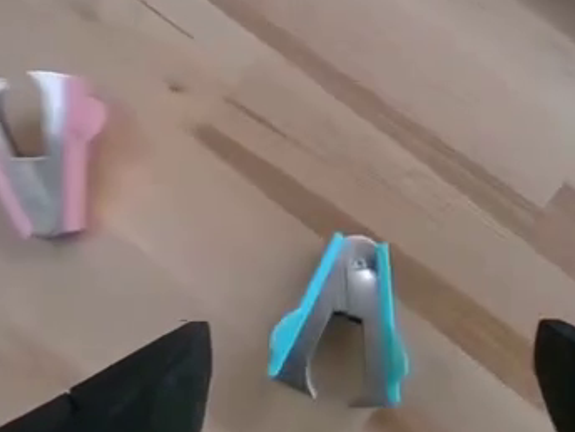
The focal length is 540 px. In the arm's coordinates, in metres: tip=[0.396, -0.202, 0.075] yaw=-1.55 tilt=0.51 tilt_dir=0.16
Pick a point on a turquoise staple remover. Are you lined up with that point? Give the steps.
Turquoise staple remover: pixel (363, 290)
Where the gripper would land: (377, 335)
Error right in the image ≈ -0.005 m
Error up in the image ≈ 0.014 m
Image right, in the arm's axes = (cos(yaw), sin(yaw)) = (cos(-1.55), sin(-1.55)) = (0.021, -1.000)
Image up, in the arm's axes = (-sin(yaw), cos(yaw)) = (1.000, 0.021)
Move = error right × image right + error up × image up = -0.005 × (0.021, -1.000) + 0.014 × (1.000, 0.021) = (0.014, 0.005) m
New position = tip + move = (0.396, -0.202) + (0.014, 0.005) = (0.410, -0.197) m
Length of the move = √(0.014² + 0.005²) = 0.015 m
Lined up (within 0.02 m)? 0.015 < 0.02, so yes
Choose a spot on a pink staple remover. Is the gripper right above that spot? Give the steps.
Pink staple remover: pixel (44, 190)
Where the gripper would land: (377, 335)
Error right in the image ≈ -0.117 m
Error up in the image ≈ 0.049 m
Image right, in the arm's axes = (cos(yaw), sin(yaw)) = (cos(-1.55), sin(-1.55)) = (0.021, -1.000)
Image up, in the arm's axes = (-sin(yaw), cos(yaw)) = (1.000, 0.021)
Move = error right × image right + error up × image up = -0.117 × (0.021, -1.000) + 0.049 × (1.000, 0.021) = (0.047, 0.118) m
New position = tip + move = (0.396, -0.202) + (0.047, 0.118) = (0.443, -0.084) m
Length of the move = √(0.047² + 0.118²) = 0.127 m
Lined up (within 0.02 m)? 0.127 ≥ 0.02, so no
